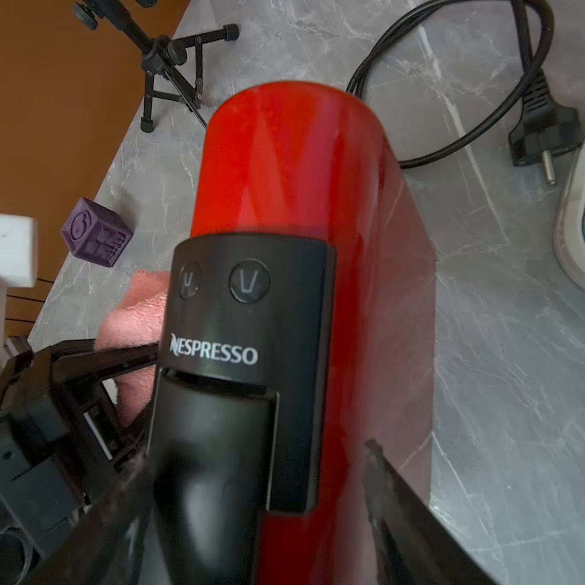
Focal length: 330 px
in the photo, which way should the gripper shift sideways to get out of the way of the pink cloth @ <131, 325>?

right

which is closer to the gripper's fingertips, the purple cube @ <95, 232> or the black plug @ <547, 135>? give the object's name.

the black plug

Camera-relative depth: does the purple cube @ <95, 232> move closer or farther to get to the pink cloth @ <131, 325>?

closer

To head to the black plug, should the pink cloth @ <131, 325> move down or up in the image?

up

